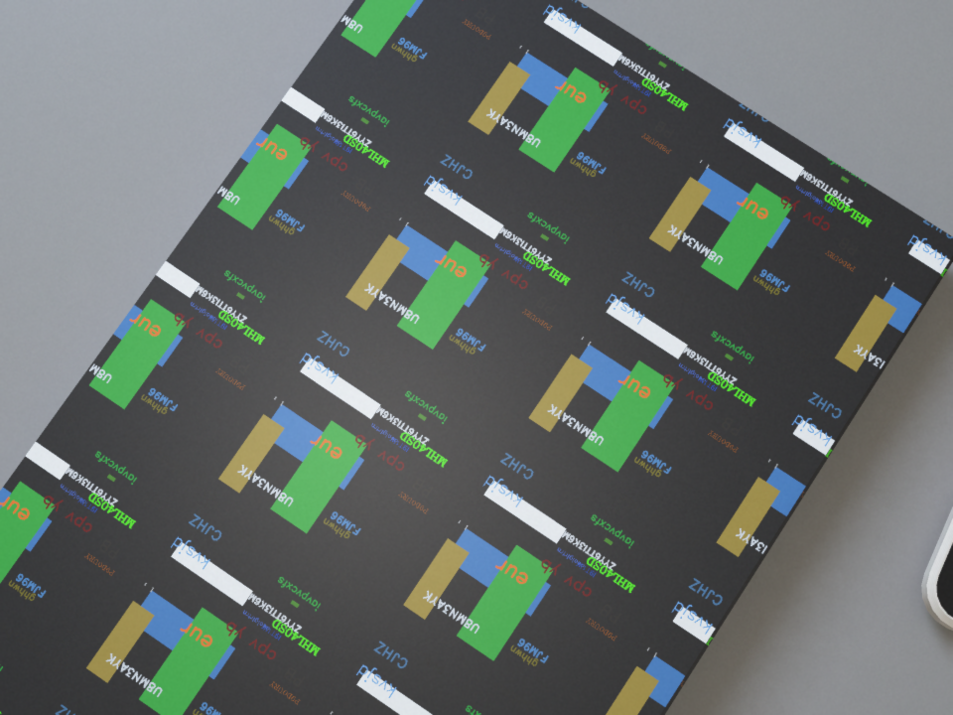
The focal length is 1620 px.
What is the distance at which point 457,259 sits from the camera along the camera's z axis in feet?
1.35

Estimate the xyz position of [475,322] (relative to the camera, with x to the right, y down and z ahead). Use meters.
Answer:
(0.000, -0.009, 0.410)

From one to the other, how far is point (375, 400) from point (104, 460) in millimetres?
69

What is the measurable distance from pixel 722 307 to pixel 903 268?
0.05m

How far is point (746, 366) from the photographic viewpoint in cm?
40.8

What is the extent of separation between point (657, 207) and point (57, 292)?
0.16m

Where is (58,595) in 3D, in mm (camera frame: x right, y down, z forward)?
(-103, 58, 398)

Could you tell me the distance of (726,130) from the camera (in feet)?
1.37

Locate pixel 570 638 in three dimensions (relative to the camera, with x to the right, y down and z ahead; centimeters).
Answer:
(2.3, 6.9, 39.6)

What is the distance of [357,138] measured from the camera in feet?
1.37

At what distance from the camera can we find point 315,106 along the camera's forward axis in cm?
41.9

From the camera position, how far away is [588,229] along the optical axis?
414 millimetres

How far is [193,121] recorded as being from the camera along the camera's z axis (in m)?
0.44

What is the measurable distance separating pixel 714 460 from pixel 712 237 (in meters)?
0.06

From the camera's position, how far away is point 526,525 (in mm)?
401

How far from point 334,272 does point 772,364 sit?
0.372ft

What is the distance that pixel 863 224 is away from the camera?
41.4 cm

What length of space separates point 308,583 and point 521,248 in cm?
10.0
